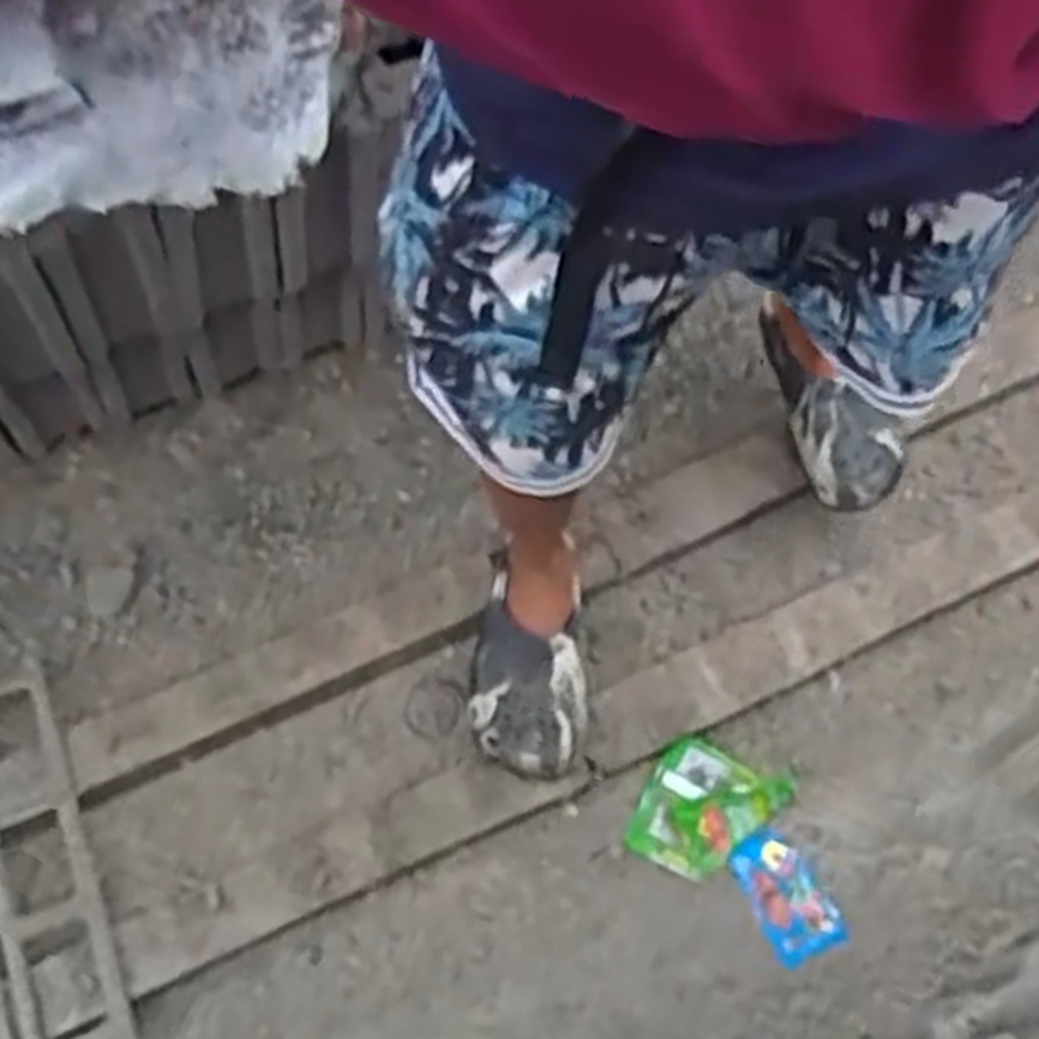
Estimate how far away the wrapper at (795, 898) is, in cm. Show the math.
Edge pixels: (752, 834), (821, 954)
Physical span ≈ 13.5 cm
Span in the image = √((821 − 752)² + (954 − 834)²) = 138 px
Focal length ≈ 1260 px
Distance from the camera = focal length × physical span / span in the image = 1260 × 13.5 / 138 = 123.3 cm
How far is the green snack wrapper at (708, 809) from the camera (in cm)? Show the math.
Edge pixels: (654, 765), (769, 822)
Physical span ≈ 12.7 cm
Span in the image = √((769 − 654)² + (822 − 765)²) = 128 px
Distance from the camera = focal length × physical span / span in the image = 1260 × 12.7 / 128 = 125.0 cm
